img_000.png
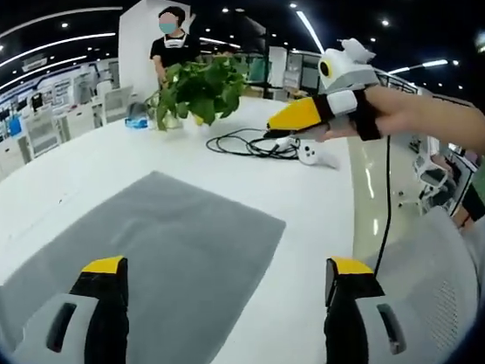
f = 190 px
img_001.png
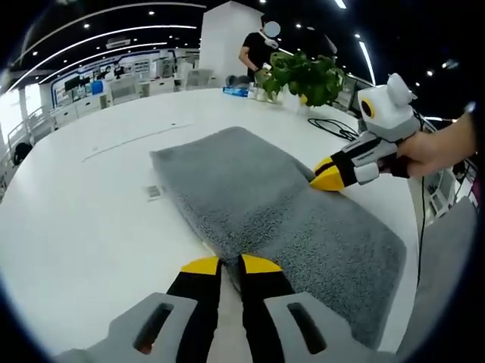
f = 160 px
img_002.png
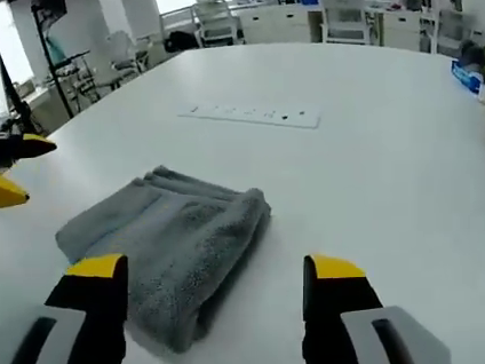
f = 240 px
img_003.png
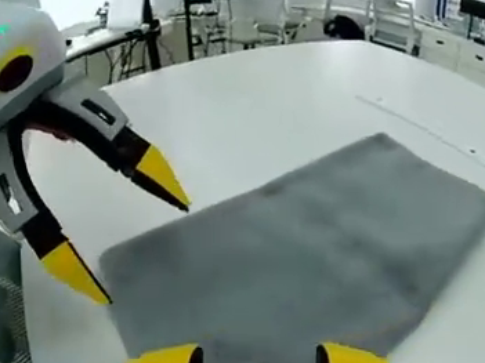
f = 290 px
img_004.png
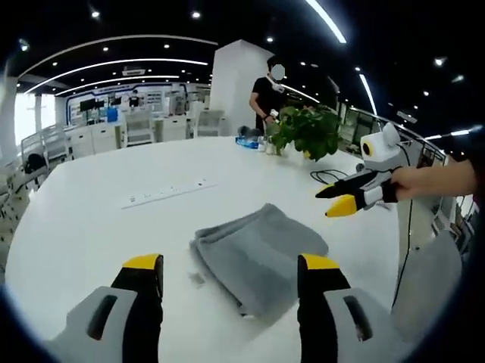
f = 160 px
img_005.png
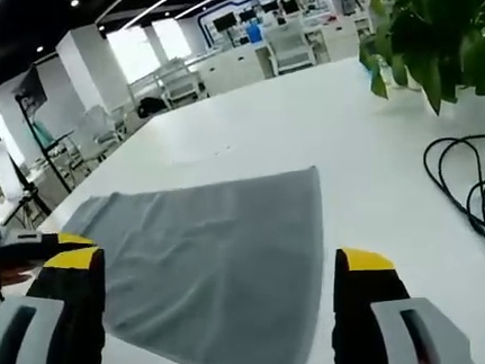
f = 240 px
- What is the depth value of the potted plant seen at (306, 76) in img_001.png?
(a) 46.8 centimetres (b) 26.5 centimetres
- (a) 46.8 centimetres
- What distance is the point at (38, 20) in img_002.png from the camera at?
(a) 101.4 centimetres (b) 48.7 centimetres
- (a) 101.4 centimetres
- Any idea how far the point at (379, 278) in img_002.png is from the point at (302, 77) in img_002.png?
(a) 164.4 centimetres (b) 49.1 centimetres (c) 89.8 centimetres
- (b) 49.1 centimetres
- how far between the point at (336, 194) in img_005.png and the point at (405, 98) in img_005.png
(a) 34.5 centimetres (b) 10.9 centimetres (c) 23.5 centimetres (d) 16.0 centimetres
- (a) 34.5 centimetres
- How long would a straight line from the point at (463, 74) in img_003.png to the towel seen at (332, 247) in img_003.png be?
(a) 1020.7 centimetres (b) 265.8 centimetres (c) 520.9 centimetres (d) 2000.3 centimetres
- (b) 265.8 centimetres
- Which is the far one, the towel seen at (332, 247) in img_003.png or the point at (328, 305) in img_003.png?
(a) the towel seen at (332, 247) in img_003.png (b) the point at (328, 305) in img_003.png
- (a) the towel seen at (332, 247) in img_003.png
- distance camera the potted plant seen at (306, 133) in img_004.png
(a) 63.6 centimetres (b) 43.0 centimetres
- (a) 63.6 centimetres
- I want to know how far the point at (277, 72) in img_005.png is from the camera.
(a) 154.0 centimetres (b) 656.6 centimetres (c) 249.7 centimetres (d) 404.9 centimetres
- (c) 249.7 centimetres
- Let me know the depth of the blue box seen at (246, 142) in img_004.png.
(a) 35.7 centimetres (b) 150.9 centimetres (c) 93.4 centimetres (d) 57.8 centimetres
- (c) 93.4 centimetres
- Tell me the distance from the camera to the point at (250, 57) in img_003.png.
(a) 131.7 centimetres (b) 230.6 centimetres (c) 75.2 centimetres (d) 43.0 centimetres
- (c) 75.2 centimetres
